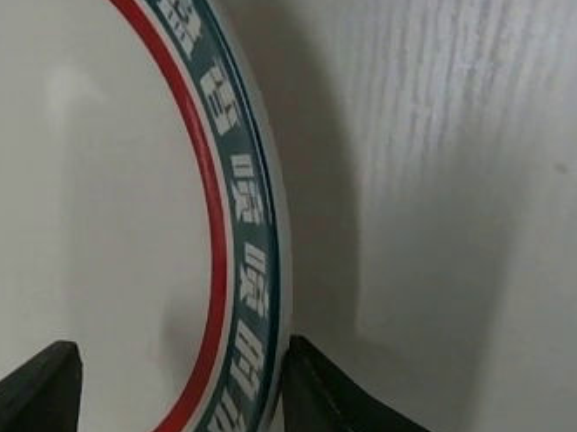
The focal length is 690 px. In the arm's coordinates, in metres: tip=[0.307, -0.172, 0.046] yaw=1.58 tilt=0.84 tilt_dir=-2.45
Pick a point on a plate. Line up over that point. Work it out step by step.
Plate: pixel (16, 152)
Spot straight below the gripper: (214, 334)
Offset right in the picture ≈ -0.067 m
Offset up in the picture ≈ 0.038 m
Picture right, in the arm's axes = (cos(yaw), sin(yaw)) = (cos(1.58), sin(1.58)) = (-0.009, 1.000)
Picture up, in the arm's axes = (-sin(yaw), cos(yaw)) = (-1.000, -0.009)
Move = offset right × picture right + offset up × picture up = -0.067 × (-0.009, 1.000) + 0.038 × (-1.000, -0.009) = (-0.037, -0.067) m
Target = tip + move = (0.307, -0.172) + (-0.037, -0.067) = (0.270, -0.239) m
Distance to move = √((-0.037)² + (-0.067)²) = 0.077 m
Lined up already (within 0.02 m)? 0.077 ≥ 0.02, so no
